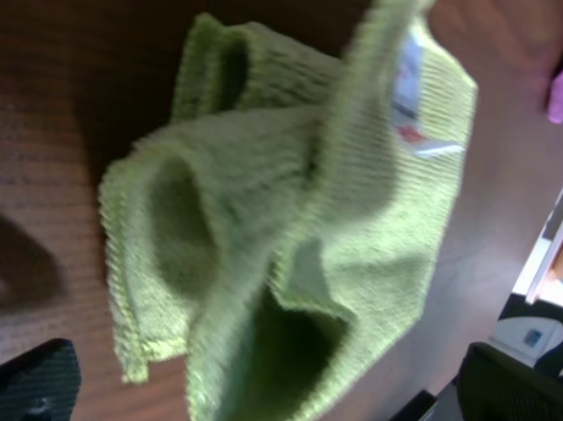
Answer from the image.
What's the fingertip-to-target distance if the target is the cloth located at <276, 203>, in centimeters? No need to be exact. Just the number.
4
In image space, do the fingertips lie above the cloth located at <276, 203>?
no
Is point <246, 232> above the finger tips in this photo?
yes
